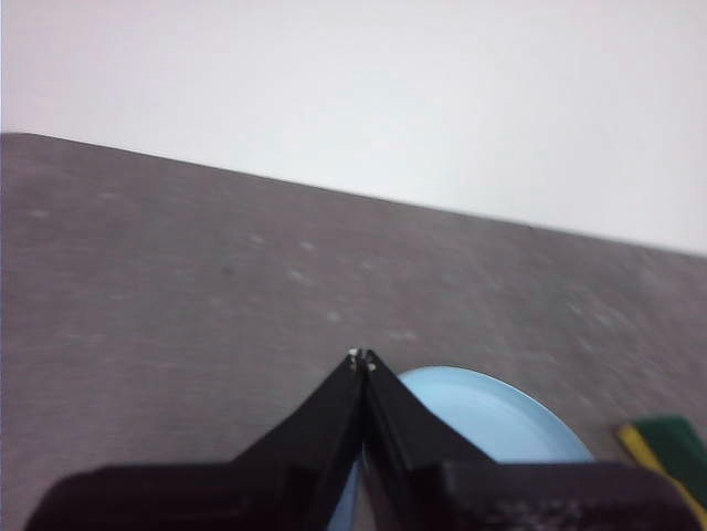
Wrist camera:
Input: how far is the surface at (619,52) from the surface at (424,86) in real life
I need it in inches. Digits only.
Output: 12.0
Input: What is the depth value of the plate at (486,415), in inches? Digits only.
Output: 18.4
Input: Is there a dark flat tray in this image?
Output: No
